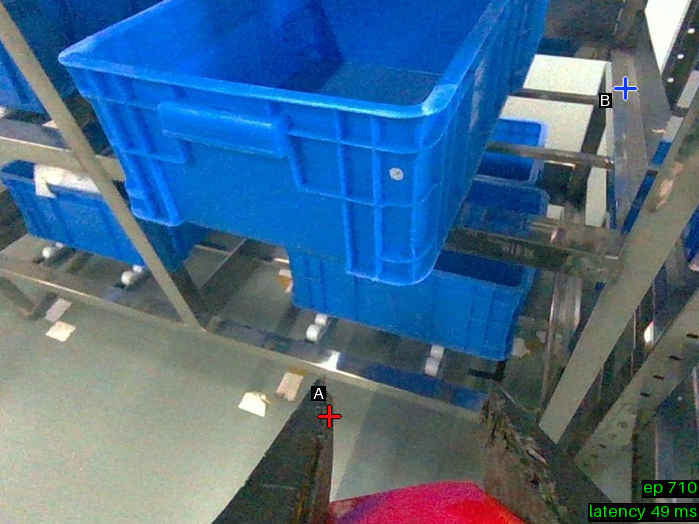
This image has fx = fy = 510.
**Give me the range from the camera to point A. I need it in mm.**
86 mm

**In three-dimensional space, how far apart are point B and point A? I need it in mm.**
924 mm

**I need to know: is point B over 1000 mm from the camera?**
nope

